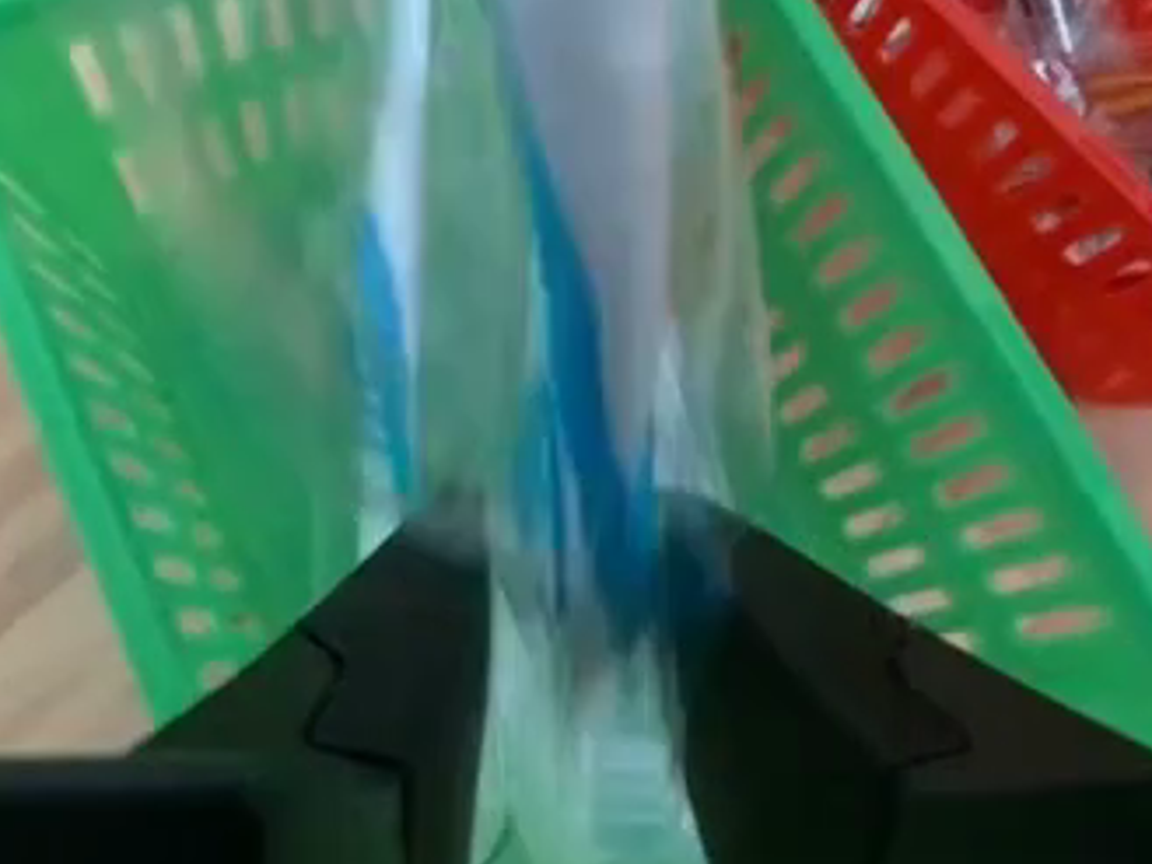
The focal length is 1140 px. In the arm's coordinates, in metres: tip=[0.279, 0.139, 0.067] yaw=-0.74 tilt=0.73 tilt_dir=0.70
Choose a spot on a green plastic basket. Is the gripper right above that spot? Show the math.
Green plastic basket: at (166, 372)
Going straight down, the gripper lands at: (483, 644)
Error right in the picture ~ -0.051 m
Error up in the picture ~ 0.038 m
Picture right, in the arm's axes = (cos(yaw), sin(yaw)) = (cos(-0.74), sin(-0.74)) = (0.738, -0.674)
Picture up, in the arm's axes = (-sin(yaw), cos(yaw)) = (0.674, 0.738)
Move = error right * picture right + error up * picture up = -0.051 * (0.738, -0.674) + 0.038 * (0.674, 0.738) = (-0.012, 0.062) m
Goal = tip + move = (0.279, 0.139) + (-0.012, 0.062) = (0.267, 0.201) m
Length of the move = sqrt((-0.012)**2 + 0.062**2) = 0.063 m
Lined up (within 0.02 m)? 0.063 >= 0.02, so no
